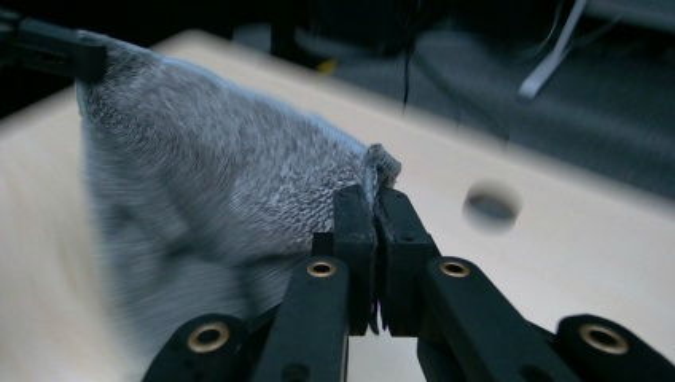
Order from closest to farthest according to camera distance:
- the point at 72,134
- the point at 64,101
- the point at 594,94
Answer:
the point at 72,134 < the point at 64,101 < the point at 594,94

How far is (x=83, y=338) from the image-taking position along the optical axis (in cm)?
25.8

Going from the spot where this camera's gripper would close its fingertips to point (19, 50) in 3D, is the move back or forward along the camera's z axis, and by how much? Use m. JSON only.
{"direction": "forward", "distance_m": 0.082}

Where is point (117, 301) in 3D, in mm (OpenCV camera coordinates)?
(-176, 89, 275)

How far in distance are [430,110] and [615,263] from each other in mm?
1286

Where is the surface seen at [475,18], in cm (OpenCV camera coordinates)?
(75.0, -93.5, 186.5)

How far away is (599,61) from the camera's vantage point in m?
1.71

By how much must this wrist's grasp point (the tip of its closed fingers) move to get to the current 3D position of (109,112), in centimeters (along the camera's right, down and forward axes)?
(-14.6, -5.4, 9.5)

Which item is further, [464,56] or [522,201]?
[464,56]

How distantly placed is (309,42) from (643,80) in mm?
1622

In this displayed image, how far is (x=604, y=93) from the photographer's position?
1537 mm

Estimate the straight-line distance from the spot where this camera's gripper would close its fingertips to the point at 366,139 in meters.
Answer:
0.29

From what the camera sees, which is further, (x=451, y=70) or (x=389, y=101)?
(x=451, y=70)

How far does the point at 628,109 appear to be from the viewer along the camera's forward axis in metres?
1.45

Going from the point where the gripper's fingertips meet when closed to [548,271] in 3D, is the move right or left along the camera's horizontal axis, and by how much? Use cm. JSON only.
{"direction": "right", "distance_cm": 16.4}

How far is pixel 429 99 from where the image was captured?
1543 mm

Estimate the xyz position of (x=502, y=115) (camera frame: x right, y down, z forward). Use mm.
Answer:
(696, -317, 1452)

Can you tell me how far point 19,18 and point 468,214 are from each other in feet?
1.17

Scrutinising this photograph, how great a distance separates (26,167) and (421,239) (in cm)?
47.8

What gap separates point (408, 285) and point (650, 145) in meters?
1.72

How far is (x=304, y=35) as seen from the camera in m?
1.86

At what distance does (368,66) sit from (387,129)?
4.781ft

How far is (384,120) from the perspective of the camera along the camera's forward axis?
1.378 ft

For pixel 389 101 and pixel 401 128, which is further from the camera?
pixel 389 101

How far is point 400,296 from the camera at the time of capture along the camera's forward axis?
7.8 cm

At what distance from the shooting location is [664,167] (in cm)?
123.1

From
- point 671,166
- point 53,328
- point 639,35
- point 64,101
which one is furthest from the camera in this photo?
point 639,35
